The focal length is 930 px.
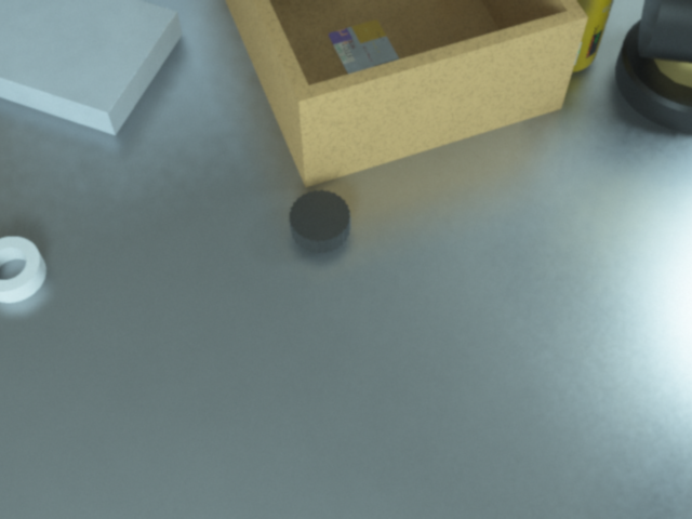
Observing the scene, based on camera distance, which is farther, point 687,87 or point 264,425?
point 687,87

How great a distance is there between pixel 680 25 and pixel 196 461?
1.772ft

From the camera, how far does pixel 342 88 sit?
0.754 metres

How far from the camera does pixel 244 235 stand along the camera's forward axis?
2.708 feet

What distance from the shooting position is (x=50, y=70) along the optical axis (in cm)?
88.1

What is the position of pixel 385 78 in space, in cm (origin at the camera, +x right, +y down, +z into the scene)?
(3.2, -14.8, 76.2)

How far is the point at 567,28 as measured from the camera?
0.795 m

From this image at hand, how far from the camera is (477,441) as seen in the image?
727 mm

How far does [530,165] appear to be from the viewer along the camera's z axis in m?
0.861

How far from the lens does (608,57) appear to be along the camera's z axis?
0.928 metres

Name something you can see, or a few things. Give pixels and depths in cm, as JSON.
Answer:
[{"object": "card", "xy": [362, 47], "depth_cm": 93.2}, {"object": "box", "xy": [56, 53], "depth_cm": 89.2}, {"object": "cap", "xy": [319, 221], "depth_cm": 80.9}]

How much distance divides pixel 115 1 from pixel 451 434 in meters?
0.538

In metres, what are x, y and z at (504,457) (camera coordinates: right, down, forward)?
(0.122, 0.153, 0.720)

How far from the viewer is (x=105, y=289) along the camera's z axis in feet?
2.621

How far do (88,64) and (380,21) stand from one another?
29.2cm

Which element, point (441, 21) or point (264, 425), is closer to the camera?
point (264, 425)

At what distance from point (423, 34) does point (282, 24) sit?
0.143 metres
